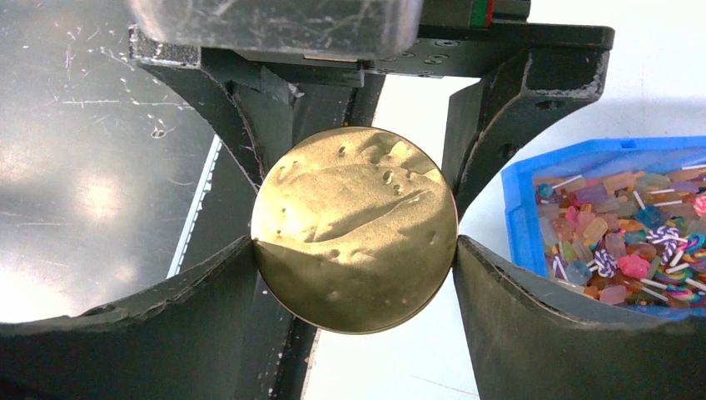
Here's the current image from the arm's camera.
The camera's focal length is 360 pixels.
Question: Planning a pinch grasp: is the gold lid narrower than the 4.5 centimetres finger gap?
Answer: no

Question: which is deeper the blue crate or the gold lid
Answer: the blue crate

Question: Give the 3D distance separating the gold lid at <354, 232> and the blue crate at <599, 157>. A rough figure will do.
Answer: ~27 centimetres

